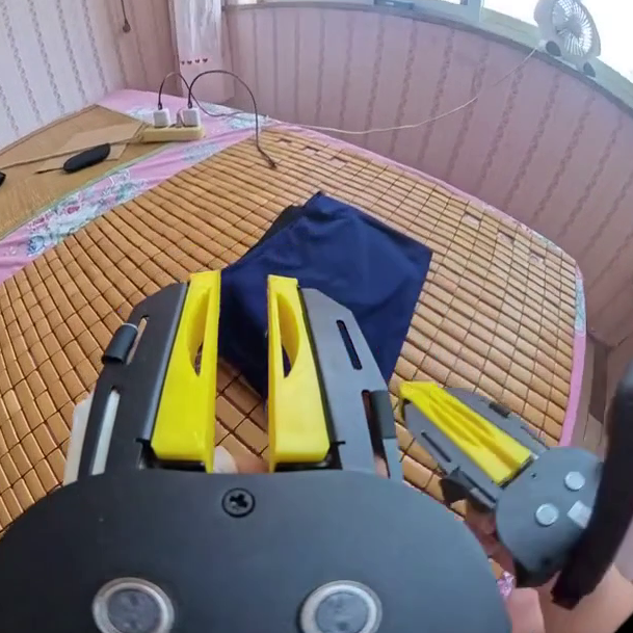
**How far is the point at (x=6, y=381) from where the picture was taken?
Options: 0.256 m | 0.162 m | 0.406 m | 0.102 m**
0.256 m

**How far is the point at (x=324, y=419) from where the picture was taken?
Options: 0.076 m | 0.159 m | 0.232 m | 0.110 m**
0.076 m

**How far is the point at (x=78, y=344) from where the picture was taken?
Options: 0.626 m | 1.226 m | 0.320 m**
0.320 m

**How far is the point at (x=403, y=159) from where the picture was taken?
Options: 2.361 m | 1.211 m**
1.211 m

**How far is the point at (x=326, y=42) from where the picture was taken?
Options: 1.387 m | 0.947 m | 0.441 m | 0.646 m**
0.947 m

